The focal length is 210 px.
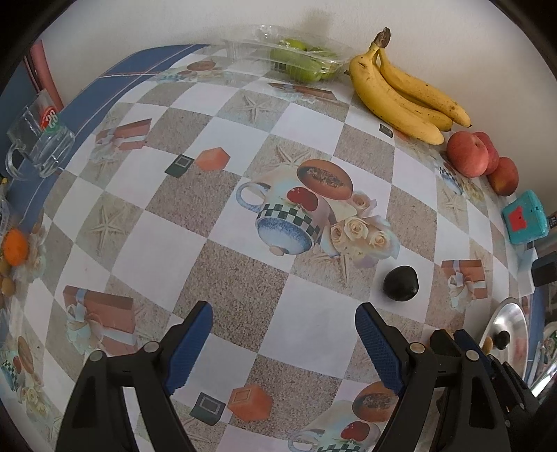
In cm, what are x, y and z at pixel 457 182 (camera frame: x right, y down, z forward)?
(25.2, -9.0, 22.1)

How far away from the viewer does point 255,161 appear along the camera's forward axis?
7.20 inches

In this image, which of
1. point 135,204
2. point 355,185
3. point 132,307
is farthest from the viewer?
point 355,185

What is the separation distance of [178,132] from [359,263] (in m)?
0.218

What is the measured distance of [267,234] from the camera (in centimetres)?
16.3

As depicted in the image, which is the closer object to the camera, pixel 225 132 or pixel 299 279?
pixel 299 279

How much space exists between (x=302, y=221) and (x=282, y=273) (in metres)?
0.045

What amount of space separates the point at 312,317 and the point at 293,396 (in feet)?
0.201

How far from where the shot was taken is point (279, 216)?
0.552 feet

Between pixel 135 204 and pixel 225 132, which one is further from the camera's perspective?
pixel 225 132

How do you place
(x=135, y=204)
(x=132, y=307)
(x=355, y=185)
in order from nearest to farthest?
(x=132, y=307), (x=135, y=204), (x=355, y=185)

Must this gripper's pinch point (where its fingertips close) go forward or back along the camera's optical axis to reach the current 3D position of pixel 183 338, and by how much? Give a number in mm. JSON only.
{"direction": "back", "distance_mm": 62}

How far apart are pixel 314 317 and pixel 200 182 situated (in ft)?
0.469

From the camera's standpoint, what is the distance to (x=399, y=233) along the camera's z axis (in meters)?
0.178

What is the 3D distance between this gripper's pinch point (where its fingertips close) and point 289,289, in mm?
21

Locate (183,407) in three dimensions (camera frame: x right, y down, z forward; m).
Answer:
(-0.072, 0.119, 0.110)

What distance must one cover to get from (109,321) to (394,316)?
0.233 meters

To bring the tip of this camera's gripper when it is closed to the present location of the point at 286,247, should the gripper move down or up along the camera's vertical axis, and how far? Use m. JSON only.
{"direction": "up", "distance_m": 0.033}

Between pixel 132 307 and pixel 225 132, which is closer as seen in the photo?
pixel 132 307

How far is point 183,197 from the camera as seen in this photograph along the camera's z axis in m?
0.163

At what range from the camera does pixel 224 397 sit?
11.8cm

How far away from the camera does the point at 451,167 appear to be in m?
0.231

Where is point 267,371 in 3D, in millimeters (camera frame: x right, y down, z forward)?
(-10, 88, 130)

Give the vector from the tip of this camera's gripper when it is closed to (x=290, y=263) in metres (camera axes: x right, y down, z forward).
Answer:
(0.006, -0.021, 0.027)

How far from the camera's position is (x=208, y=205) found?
16.4cm

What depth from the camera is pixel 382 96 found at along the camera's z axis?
20.9 centimetres

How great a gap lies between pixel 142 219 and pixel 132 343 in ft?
0.331
